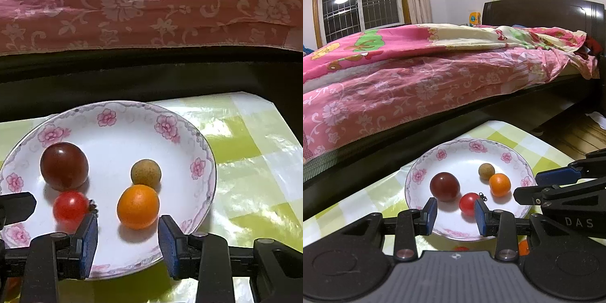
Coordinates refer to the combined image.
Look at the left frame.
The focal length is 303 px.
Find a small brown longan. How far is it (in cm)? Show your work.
Position in the image: (146, 173)
Endpoints: (131, 168), (161, 177)
Size in the image = √((161 - 131)² + (177 - 168)²) = 31 px
Physical size ≈ 2.5 cm
Distance from the camera = focal length · physical size / size in the image = 303 · 2.5 / 31 = 24.4 cm
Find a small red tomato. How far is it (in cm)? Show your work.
Position in the image: (70, 206)
Endpoints: (59, 221), (81, 193)
Size in the image = √((81 - 59)² + (221 - 193)²) = 36 px
Physical size ≈ 2.7 cm
Distance from the camera = focal length · physical size / size in the image = 303 · 2.7 / 36 = 22.7 cm
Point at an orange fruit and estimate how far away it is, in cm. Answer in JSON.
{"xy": [138, 206], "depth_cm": 21.1}
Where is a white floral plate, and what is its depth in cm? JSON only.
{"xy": [185, 130], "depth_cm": 26.3}
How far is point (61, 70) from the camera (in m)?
0.322
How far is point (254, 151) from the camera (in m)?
0.272
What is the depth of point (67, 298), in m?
0.195
